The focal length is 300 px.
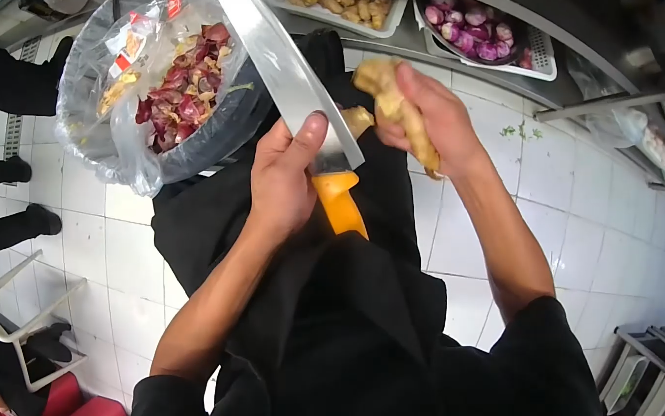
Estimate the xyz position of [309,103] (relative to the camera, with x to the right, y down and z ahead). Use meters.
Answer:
(-0.018, -0.090, 0.248)

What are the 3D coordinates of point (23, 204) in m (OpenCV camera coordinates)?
(-1.398, -0.057, 0.824)

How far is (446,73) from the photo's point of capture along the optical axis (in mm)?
862

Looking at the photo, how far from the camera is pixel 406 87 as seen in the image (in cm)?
24.0

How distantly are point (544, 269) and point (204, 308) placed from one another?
40.6cm

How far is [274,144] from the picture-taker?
0.838 ft

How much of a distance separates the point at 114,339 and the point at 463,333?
55.82 inches

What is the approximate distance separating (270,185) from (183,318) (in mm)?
184

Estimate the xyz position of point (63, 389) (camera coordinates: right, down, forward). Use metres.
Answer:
(-1.115, 0.761, 0.705)

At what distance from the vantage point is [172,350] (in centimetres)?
27.5

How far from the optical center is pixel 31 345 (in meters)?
0.672

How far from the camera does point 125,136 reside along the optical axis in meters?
0.359

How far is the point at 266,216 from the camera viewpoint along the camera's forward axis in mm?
253

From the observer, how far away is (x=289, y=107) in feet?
0.814

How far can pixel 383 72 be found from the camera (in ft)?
0.784

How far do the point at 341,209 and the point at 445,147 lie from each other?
0.381 ft

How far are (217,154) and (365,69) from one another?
0.253 meters
